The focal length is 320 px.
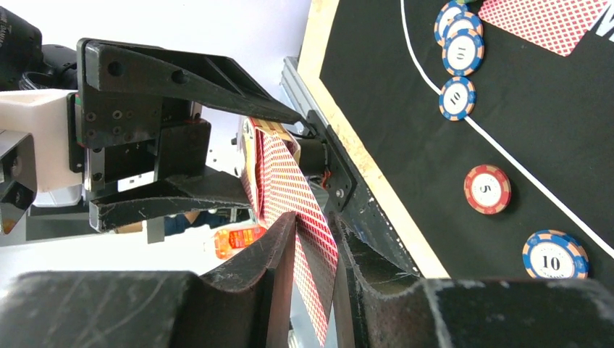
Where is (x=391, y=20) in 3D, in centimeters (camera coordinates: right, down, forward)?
(9.3, -18.7, 37.1)

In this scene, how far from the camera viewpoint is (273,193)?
0.601 feet

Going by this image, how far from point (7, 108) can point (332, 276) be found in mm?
176

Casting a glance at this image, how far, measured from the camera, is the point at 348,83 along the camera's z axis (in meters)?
0.472

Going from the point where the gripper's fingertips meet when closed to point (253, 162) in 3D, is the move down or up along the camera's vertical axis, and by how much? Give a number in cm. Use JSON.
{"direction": "up", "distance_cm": 3.6}

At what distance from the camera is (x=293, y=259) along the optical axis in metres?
0.131

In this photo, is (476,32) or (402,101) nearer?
(476,32)

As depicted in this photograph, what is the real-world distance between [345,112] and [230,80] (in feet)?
0.946

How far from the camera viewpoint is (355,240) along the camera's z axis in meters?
0.105

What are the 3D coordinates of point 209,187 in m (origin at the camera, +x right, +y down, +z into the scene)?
(-0.077, 0.007, 0.233)

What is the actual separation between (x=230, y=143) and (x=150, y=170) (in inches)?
10.60

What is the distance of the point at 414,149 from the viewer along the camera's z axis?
34.9 centimetres

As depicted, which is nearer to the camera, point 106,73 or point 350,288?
point 350,288

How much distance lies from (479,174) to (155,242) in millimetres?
1251

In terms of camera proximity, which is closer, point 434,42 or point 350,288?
point 350,288

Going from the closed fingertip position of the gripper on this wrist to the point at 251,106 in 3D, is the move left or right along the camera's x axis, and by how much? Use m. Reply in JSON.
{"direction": "left", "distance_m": 0.037}

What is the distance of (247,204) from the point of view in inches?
9.04

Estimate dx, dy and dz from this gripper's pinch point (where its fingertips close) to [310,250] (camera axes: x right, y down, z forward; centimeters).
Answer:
(0.1, 0.5, -1.2)

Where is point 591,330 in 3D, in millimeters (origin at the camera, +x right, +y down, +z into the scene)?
(28, 15, 31)

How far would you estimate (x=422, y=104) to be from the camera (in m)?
0.333

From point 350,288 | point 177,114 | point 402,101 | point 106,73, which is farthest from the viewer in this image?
point 402,101

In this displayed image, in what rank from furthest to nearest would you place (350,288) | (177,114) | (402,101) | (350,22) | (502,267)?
(350,22), (402,101), (502,267), (177,114), (350,288)

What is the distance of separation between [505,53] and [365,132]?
0.212 m

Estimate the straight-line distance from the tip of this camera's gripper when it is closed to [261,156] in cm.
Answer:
7.1

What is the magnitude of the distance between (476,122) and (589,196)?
0.335 feet

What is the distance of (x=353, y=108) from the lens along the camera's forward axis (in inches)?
18.20

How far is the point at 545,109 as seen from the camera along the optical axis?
22.1cm
